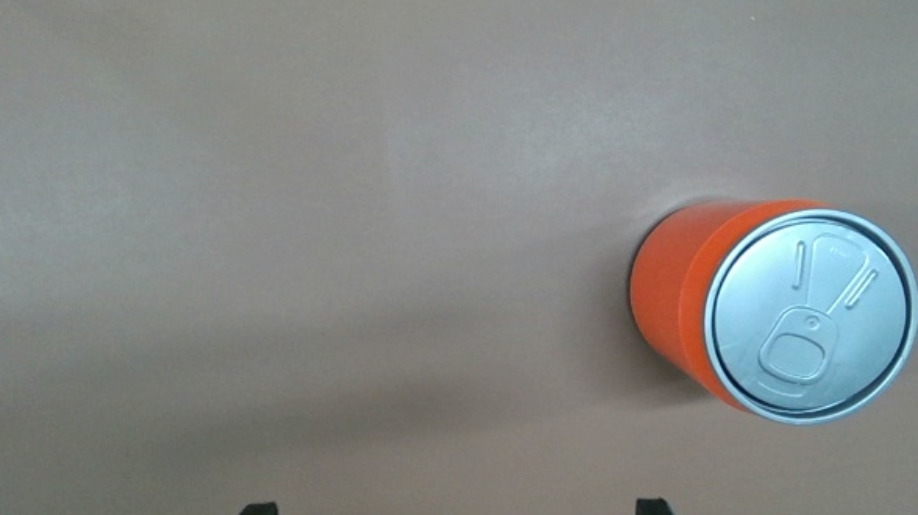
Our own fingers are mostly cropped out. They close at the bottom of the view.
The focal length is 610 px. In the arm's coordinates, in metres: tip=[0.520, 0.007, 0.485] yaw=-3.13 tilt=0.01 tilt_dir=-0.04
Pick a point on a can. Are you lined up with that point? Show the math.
Can: at (790, 317)
Where the gripper would land: (487, 292)
Error right in the picture ≈ 0.229 m
Error up in the picture ≈ 0.002 m
Picture right, in the arm's axes = (cos(yaw), sin(yaw)) = (cos(-3.13), sin(-3.13)) = (-1.000, -0.012)
Picture up, in the arm's axes = (-sin(yaw), cos(yaw)) = (0.012, -1.000)
Move = error right × picture right + error up × picture up = 0.229 × (-1.000, -0.012) + 0.002 × (0.012, -1.000) = (-0.229, -0.005) m
Goal = tip + move = (0.520, 0.007) + (-0.229, -0.005) = (0.291, 0.002) m
Length of the move = √((-0.229)² + (-0.005)²) = 0.229 m
Lined up (within 0.02 m)? 0.229 ≥ 0.02, so no
